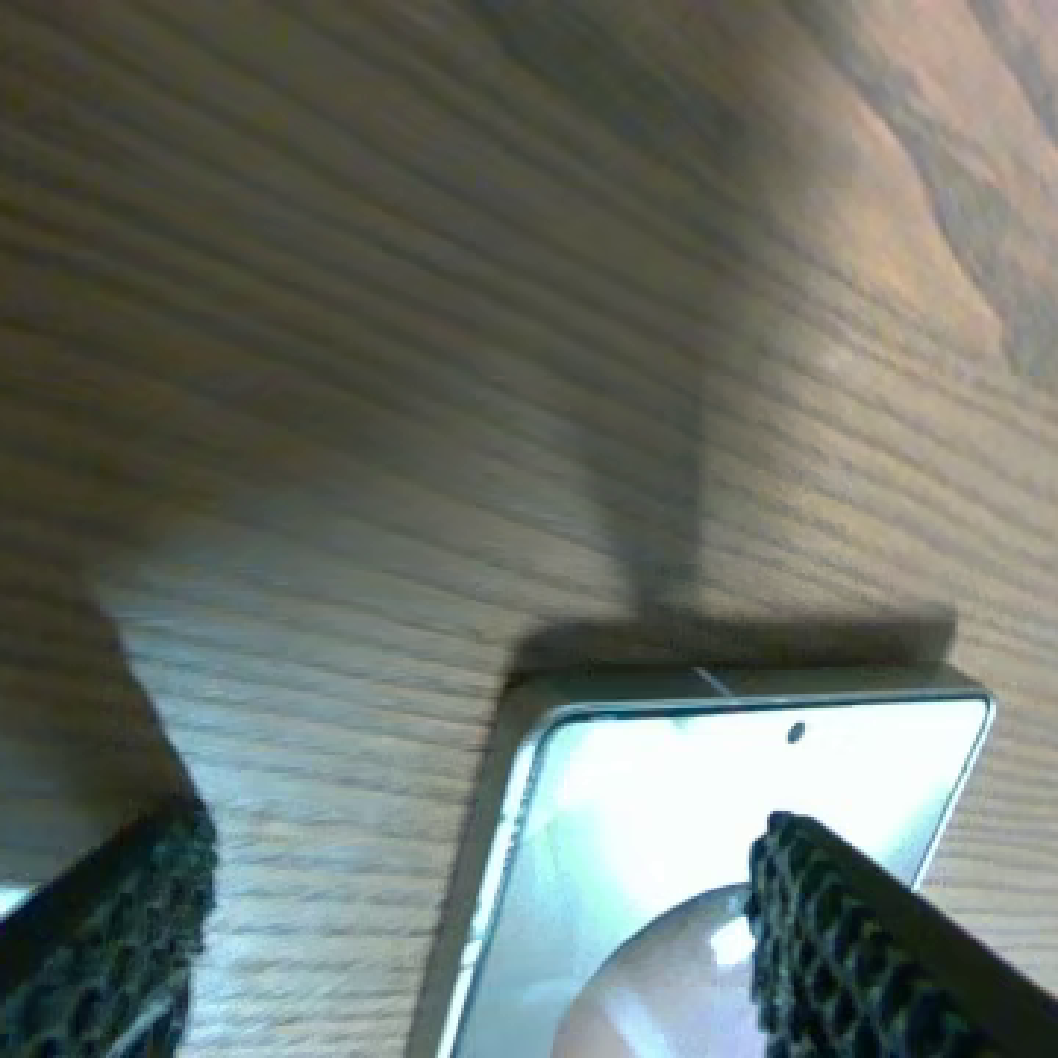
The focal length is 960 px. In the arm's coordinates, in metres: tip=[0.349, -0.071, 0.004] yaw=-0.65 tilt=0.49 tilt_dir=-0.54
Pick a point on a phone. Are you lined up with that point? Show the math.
Phone: at (642, 768)
Going straight down, the gripper lands at: (414, 785)
Offset right in the image ≈ 0.024 m
Offset up in the image ≈ 0.001 m
Image right, in the arm's axes = (cos(yaw), sin(yaw)) = (cos(-0.65), sin(-0.65)) = (0.796, -0.605)
Image up, in the arm's axes = (-sin(yaw), cos(yaw)) = (0.605, 0.796)
Move = offset right × image right + offset up × image up = 0.024 × (0.796, -0.605) + 0.001 × (0.605, 0.796) = (0.020, -0.014) m
Goal = tip + move = (0.349, -0.071) + (0.020, -0.014) = (0.369, -0.085) m
Distance to move = √(0.020² + (-0.014)²) = 0.024 m
Lined up (within 0.02 m)? 0.024 ≥ 0.02, so no
